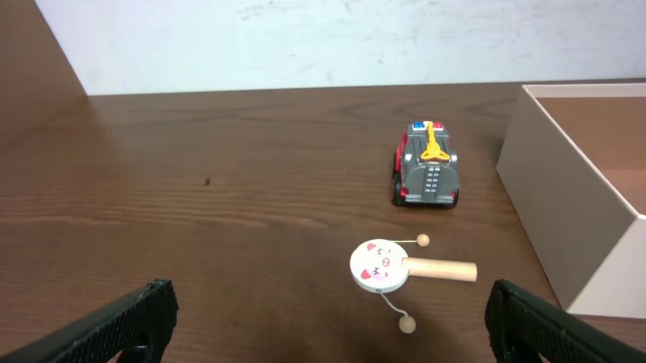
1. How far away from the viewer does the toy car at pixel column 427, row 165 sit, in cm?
30.2
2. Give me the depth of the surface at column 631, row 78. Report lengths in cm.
55.8
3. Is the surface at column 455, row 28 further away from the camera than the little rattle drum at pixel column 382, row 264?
Yep.
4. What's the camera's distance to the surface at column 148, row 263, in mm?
311
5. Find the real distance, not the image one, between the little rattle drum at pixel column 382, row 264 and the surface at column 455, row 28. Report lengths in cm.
44.0
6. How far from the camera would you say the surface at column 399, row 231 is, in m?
0.320
